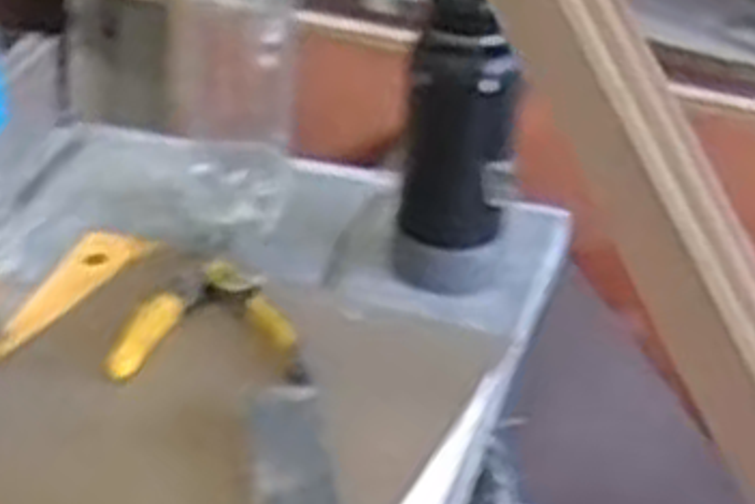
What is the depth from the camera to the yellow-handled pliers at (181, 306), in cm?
107.2
